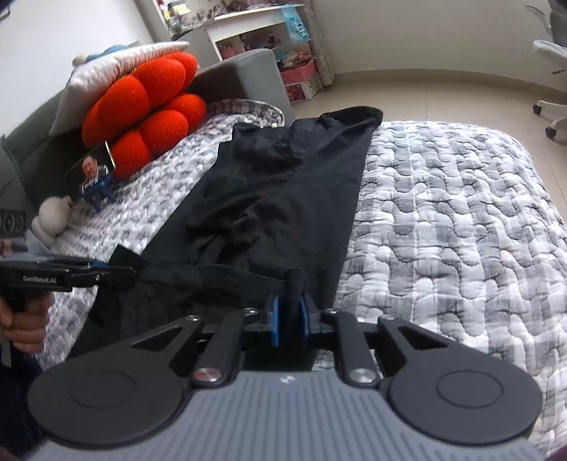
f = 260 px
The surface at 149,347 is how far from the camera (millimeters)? about 70 millimeters
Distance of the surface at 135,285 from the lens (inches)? about 8.2 inches
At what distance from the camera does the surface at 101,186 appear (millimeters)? about 497 millimeters
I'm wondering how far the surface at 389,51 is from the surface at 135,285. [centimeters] about 218.4 centimeters
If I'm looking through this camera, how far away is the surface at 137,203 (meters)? about 0.405 meters
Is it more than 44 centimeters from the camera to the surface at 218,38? yes
